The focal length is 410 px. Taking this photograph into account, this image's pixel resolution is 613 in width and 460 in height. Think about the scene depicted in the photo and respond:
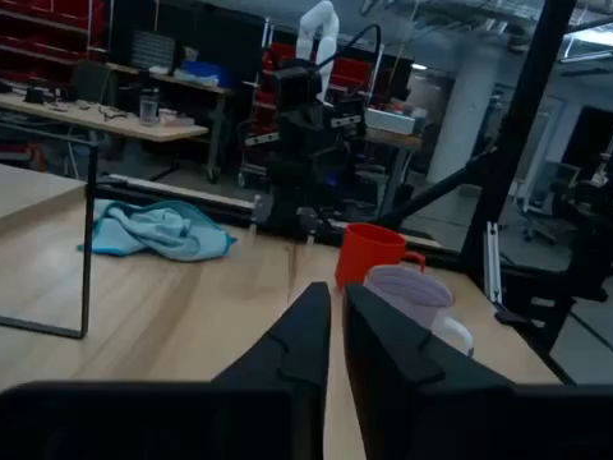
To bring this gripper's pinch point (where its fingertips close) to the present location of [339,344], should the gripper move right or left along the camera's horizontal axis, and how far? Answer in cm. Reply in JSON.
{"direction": "right", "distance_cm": 2.7}

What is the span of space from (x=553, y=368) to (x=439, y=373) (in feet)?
1.898

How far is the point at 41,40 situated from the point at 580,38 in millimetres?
5738

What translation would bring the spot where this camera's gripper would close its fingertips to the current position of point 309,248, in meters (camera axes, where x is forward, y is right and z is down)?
(0.643, -0.004, 0.014)

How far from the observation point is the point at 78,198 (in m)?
0.328

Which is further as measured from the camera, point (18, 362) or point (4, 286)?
point (4, 286)

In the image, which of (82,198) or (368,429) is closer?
(368,429)

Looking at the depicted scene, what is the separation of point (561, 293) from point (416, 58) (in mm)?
4454

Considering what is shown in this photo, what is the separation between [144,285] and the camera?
50.1 cm

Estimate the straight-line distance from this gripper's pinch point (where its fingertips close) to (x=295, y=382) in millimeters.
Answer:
53

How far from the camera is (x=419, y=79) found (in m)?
4.762

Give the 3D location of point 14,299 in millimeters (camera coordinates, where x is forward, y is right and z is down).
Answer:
(416, -297, 71)

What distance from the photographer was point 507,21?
4.613 m

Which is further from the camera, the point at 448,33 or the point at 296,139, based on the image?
the point at 448,33

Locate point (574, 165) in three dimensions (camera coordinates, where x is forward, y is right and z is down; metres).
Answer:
(4.921, 3.202, -0.771)

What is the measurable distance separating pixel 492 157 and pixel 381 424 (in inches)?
29.71

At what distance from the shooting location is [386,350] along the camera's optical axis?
0.072m

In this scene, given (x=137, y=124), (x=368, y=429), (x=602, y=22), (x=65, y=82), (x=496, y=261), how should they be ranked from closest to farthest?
(x=368, y=429) → (x=496, y=261) → (x=137, y=124) → (x=65, y=82) → (x=602, y=22)

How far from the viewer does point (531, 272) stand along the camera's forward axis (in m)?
0.810

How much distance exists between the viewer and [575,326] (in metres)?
3.087

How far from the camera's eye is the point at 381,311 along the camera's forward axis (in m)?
0.086

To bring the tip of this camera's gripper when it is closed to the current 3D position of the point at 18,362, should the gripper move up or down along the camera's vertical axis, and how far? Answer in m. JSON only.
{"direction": "down", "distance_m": 0.090}

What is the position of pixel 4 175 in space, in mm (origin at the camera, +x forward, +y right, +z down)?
(308, -227, -41)

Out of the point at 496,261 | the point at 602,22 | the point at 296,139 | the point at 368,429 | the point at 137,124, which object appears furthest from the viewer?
the point at 602,22

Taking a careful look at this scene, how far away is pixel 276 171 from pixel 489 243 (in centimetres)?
41.3

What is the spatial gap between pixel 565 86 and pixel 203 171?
430.2 cm

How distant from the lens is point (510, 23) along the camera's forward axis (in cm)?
463.0
